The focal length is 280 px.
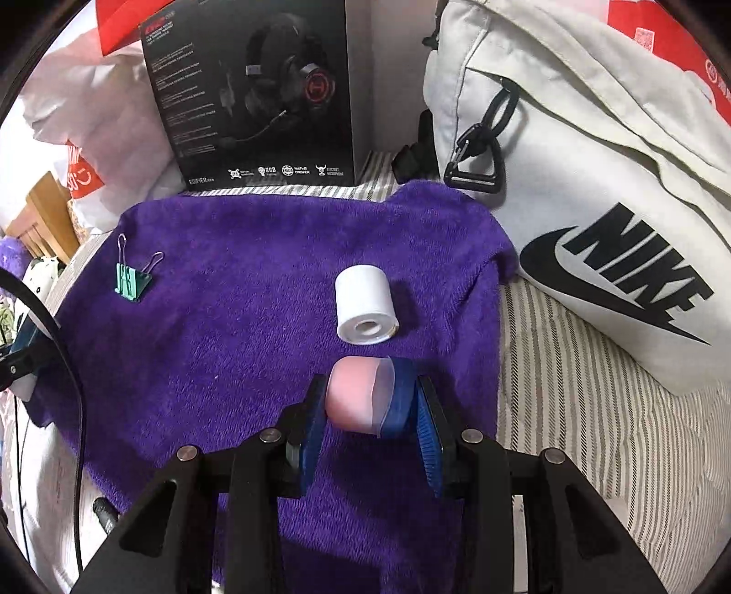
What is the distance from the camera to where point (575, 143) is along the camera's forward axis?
0.090 metres

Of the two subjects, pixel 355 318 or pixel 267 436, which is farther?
pixel 355 318

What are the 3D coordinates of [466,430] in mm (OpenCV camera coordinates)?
(29, 37, 78)

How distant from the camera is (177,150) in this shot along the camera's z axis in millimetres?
215

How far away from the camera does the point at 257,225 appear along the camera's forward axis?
7.21 inches

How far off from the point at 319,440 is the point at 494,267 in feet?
0.372

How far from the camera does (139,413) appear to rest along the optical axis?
0.394ft

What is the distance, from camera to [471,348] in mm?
119

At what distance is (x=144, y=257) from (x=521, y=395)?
313 millimetres

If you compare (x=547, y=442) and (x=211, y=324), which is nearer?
(x=547, y=442)

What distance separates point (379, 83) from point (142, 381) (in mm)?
340

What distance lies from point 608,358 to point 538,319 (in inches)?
2.48

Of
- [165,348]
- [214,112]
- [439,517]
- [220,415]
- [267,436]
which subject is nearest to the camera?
[267,436]

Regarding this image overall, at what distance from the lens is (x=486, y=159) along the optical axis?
122 millimetres

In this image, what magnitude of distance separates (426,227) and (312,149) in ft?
0.454

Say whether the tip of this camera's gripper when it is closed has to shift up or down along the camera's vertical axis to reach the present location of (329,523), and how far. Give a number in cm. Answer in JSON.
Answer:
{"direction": "down", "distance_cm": 5.6}

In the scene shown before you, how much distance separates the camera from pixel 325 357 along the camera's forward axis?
0.142 meters

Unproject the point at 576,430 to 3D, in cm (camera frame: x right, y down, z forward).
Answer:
(11.5, 6.7, 11.6)

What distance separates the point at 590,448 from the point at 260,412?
7.16 inches

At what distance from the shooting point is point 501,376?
0.139 metres

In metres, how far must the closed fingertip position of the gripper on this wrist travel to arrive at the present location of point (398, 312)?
0.046

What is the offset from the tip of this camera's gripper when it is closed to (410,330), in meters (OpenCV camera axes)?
(0.019, -0.026, 0.020)

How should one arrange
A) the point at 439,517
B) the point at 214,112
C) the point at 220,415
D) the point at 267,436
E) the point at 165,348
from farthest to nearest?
the point at 214,112 → the point at 165,348 → the point at 220,415 → the point at 439,517 → the point at 267,436

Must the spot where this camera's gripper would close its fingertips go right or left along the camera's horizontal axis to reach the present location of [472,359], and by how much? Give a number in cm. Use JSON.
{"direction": "right", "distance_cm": 4.2}

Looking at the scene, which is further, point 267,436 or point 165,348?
point 165,348

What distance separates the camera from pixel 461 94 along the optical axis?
11.3 centimetres

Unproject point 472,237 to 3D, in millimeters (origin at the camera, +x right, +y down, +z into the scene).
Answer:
(55, -40, 142)
